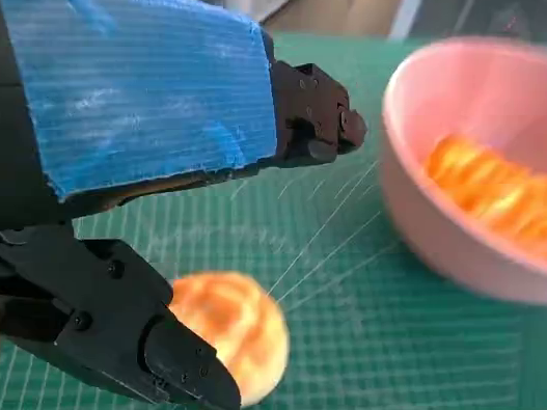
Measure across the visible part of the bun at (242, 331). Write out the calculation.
Actual span ≈ 7.3 cm
Edge pixels: (199, 273), (279, 381)
Span in the image = sqrt((279 - 199)^2 + (381 - 273)^2) = 134 px
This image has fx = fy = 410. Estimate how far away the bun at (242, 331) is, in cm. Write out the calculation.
Depth = focal length * actual span / span in the image = 410 * 7.3 / 134 = 22.3 cm
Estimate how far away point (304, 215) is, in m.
0.304
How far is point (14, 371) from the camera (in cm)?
22.4
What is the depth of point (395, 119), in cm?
25.4
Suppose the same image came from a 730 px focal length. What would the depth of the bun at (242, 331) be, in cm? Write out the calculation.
Depth = focal length * actual span / span in the image = 730 * 7.3 / 134 = 39.8 cm
